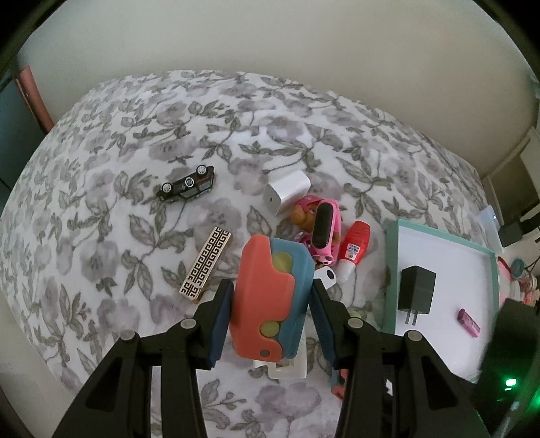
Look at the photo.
How much is the width of the orange-and-blue toy @ x=274, y=282? 1.6 in
Which lies at a shorter distance from the camera: the bedspread @ x=96, y=257 or the orange-and-blue toy @ x=274, y=282? the orange-and-blue toy
